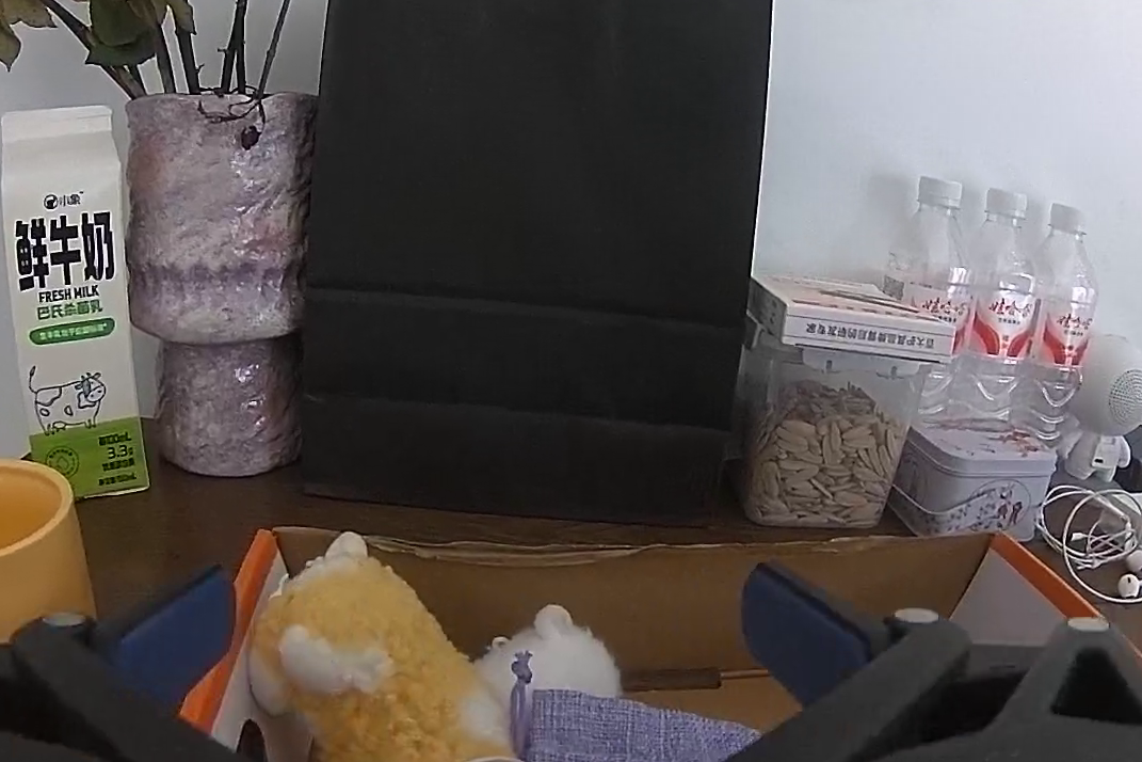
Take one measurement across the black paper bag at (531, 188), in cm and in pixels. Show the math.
True span ≈ 24.9 cm
Edge pixels: (314, 172), (755, 206)
Span in the image = √((755 − 314)² + (206 − 172)²) = 442 px
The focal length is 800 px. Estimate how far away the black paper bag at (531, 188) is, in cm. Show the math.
Depth = focal length × true span ÷ span in the image = 800 × 24.9 ÷ 442 = 45.1 cm
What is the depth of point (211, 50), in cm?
48.5
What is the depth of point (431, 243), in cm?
44.7
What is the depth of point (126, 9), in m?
0.401
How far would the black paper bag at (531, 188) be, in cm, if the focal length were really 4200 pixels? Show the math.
Depth = focal length × true span ÷ span in the image = 4200 × 24.9 ÷ 442 = 236.6 cm
